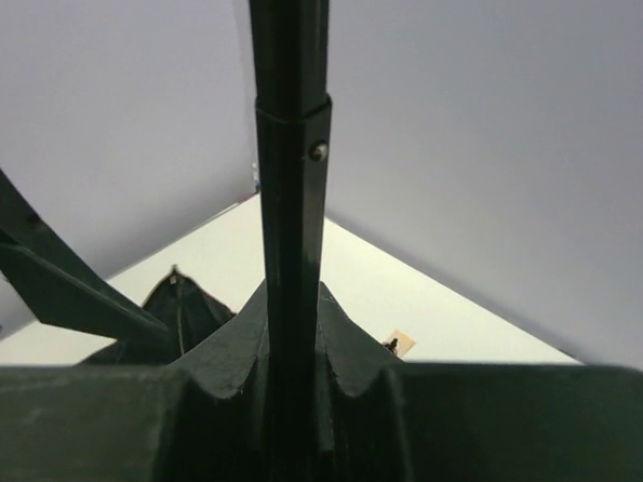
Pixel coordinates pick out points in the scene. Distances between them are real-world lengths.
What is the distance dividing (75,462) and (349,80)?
0.67 meters

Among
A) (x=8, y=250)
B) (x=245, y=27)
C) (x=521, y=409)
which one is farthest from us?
(x=245, y=27)

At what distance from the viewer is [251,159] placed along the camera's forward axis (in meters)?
0.94

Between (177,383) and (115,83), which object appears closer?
(177,383)

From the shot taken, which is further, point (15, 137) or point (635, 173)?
point (15, 137)

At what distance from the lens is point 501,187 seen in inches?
22.36

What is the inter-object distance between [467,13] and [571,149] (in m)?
0.18

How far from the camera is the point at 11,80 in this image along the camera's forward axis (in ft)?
1.83

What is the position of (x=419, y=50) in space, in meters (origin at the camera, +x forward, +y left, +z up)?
(0.553, -0.116, 0.225)

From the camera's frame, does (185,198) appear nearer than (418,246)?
No

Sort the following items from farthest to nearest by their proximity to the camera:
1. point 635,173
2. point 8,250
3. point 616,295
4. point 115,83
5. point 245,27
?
1. point 245,27
2. point 115,83
3. point 616,295
4. point 635,173
5. point 8,250

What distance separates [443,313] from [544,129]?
0.933 ft

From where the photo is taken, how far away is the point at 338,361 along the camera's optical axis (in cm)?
8.3

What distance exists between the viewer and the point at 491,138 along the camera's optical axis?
546 mm

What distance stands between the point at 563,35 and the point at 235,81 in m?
0.55

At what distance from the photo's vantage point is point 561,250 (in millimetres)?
554

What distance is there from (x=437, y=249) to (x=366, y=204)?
0.13m

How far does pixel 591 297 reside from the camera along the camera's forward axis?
556 millimetres

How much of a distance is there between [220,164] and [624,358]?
2.289 feet

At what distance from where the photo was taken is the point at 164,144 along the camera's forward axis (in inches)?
30.35

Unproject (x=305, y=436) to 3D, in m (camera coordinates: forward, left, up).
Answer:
(0.101, 0.004, -0.042)

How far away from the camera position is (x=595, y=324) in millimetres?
572

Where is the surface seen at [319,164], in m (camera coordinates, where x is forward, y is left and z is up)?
(0.064, 0.000, 0.010)
